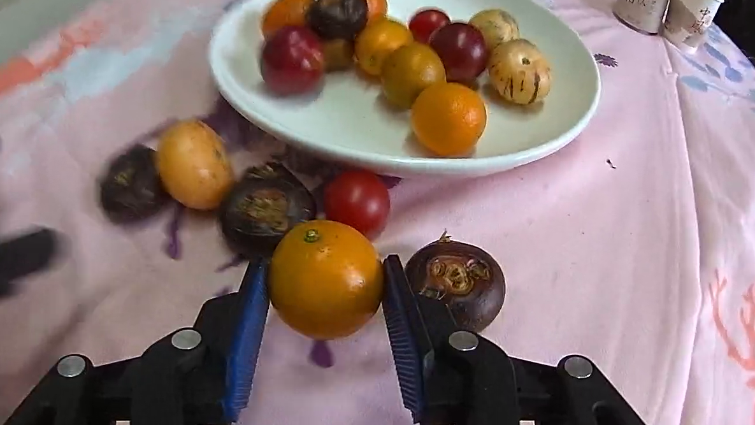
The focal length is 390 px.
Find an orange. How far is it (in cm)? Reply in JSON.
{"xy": [325, 280], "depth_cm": 10.2}
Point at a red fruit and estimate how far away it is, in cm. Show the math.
Position in the image: (294, 53)
Edges: (292, 25), (292, 94)
Size in the image = 94 − 25 = 69 px
Real size ≈ 4.0 cm
Depth = focal length × real size / size in the image = 390 × 4.0 / 69 = 22.6 cm
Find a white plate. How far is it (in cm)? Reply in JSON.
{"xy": [347, 122], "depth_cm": 21.7}
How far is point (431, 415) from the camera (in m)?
0.061
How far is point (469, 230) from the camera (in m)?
0.171
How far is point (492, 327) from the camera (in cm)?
13.8
